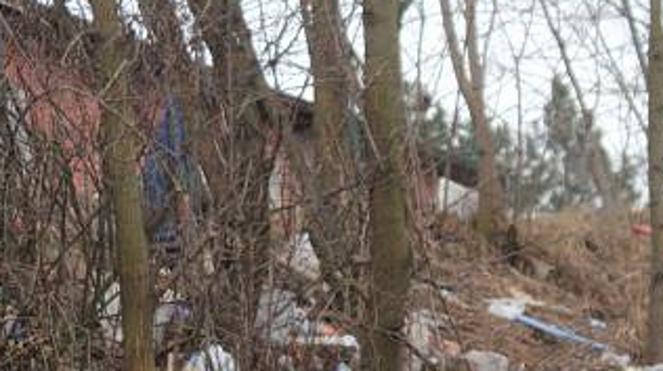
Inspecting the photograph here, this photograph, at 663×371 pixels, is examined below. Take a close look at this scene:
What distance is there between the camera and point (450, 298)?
10.2 meters

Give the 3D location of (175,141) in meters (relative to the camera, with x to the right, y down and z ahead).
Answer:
(-0.65, -0.18, 6.07)

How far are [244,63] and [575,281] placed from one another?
7.53m

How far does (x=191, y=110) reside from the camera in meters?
6.02

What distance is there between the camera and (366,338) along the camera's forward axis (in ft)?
22.1

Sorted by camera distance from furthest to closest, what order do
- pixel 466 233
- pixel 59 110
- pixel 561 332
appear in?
1. pixel 466 233
2. pixel 561 332
3. pixel 59 110

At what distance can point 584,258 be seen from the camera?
45.9ft

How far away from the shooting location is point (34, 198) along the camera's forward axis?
600 centimetres

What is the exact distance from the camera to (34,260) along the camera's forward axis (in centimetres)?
608

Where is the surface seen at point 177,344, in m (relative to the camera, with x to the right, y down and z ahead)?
(-0.64, 0.67, 6.14)

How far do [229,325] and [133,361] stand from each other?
93cm

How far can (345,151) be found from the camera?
6.72 metres

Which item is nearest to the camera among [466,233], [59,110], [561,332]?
[59,110]

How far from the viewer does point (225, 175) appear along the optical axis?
6115mm

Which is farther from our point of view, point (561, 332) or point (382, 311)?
point (561, 332)

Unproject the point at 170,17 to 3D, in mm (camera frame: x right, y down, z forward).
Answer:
(-639, -668, 5814)

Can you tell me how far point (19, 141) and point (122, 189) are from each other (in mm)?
827

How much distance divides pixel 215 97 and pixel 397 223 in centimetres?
116

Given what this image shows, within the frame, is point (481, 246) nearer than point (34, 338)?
No

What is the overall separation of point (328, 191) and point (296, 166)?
0.23 metres

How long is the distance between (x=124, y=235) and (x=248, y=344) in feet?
3.61

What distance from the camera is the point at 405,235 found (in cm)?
677

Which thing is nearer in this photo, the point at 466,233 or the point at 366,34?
the point at 366,34
